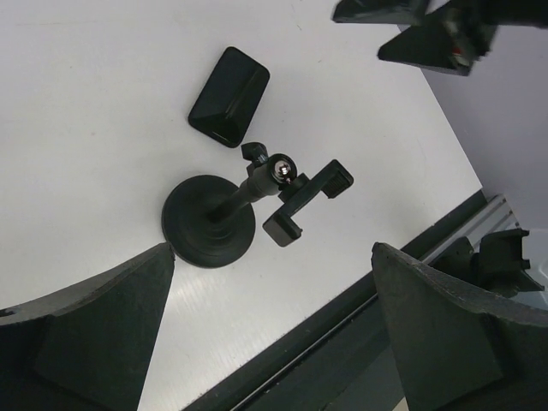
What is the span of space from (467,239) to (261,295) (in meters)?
0.440

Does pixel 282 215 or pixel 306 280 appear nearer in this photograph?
pixel 282 215

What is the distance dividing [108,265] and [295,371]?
246mm

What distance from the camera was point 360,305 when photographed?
0.481 metres

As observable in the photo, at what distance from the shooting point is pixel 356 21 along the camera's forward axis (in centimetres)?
25.6

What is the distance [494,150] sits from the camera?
2.365ft

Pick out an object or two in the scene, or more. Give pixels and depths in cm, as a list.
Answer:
- clamp bracket (300,198): 23.9 cm

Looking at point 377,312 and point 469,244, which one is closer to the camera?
point 377,312

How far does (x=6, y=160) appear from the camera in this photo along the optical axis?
1.049ft

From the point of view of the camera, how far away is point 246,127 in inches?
17.82

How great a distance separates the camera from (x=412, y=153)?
0.629 m

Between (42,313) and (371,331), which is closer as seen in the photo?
(42,313)

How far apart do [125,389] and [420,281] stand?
9.5cm

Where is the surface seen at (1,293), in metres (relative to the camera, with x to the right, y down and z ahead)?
(-0.241, 0.072, 0.292)

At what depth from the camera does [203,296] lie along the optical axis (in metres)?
0.374

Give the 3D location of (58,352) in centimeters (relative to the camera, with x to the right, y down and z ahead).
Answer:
(-4.7, 3.0, 7.2)

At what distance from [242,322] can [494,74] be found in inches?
27.13

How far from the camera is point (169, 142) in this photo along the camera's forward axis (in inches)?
15.91
